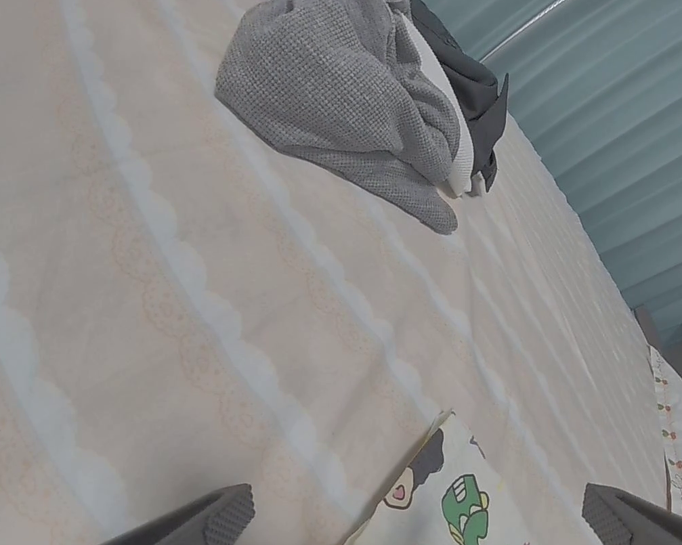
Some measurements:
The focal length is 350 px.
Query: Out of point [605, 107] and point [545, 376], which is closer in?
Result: point [545, 376]
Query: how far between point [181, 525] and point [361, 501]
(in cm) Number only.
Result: 10.6
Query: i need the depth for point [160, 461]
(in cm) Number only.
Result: 11.2
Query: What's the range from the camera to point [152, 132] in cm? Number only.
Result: 18.4
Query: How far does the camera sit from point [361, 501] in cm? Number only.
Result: 14.6
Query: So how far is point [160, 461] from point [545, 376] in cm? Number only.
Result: 34.5
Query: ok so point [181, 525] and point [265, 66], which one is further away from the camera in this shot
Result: point [265, 66]
